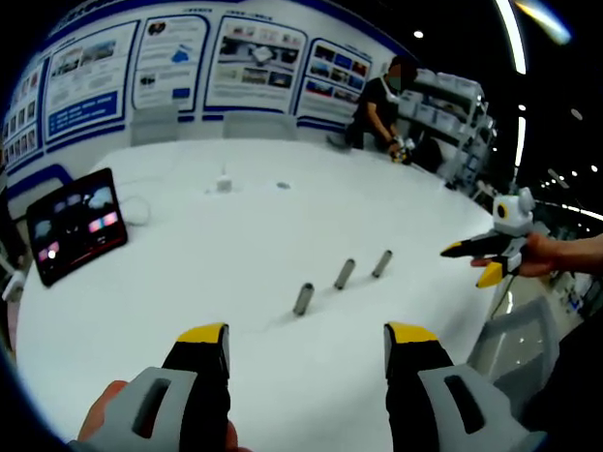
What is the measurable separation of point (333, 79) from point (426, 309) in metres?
2.563

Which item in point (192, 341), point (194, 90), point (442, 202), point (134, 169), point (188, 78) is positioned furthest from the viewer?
point (194, 90)

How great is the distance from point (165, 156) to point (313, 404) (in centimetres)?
83.1

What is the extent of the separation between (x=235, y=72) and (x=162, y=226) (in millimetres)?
1943

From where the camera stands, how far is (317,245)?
384 millimetres

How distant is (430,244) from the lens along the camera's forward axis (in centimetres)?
48.5

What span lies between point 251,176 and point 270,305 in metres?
0.424

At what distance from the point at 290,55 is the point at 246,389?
2.449 meters

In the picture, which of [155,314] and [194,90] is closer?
[155,314]

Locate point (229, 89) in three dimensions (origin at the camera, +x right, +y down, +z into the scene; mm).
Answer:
(-702, -1339, 1604)

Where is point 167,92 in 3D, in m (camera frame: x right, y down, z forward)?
(-1.236, -1.244, 1.301)

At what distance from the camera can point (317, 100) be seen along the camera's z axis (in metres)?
2.113

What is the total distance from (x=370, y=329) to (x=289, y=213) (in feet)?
0.968

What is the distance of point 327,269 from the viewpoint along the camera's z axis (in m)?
0.337

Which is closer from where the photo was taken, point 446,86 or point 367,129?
point 367,129

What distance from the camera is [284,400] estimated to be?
0.157m

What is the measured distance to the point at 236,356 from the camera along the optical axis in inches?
7.42

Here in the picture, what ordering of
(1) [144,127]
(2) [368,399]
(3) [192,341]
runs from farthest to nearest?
(1) [144,127], (2) [368,399], (3) [192,341]

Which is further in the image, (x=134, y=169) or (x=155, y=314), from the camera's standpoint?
(x=134, y=169)

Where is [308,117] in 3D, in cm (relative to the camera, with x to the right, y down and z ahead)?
(7.8, -129.6, 221.8)

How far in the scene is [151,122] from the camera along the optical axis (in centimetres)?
123.1

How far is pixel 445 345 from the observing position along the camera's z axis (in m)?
0.233

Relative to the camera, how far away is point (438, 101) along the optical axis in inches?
101.11
